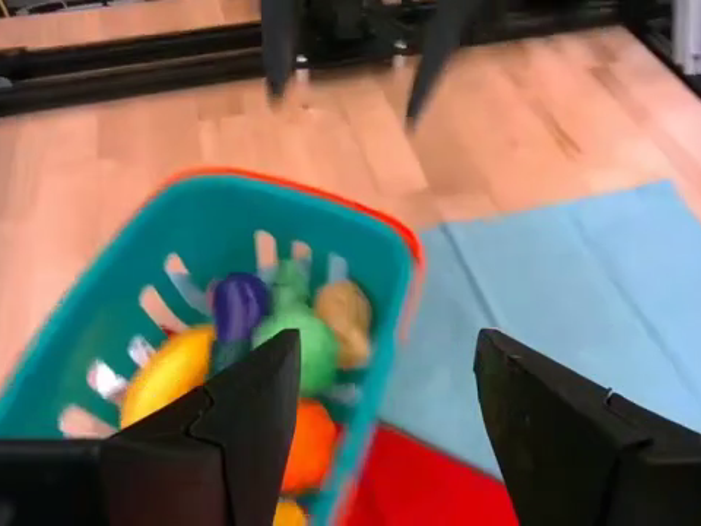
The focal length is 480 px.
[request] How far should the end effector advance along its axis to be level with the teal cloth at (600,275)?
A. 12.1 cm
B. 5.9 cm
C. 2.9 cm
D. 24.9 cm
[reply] D.
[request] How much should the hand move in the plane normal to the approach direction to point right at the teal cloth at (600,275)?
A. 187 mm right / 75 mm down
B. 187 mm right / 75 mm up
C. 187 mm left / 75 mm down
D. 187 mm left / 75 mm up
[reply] A.
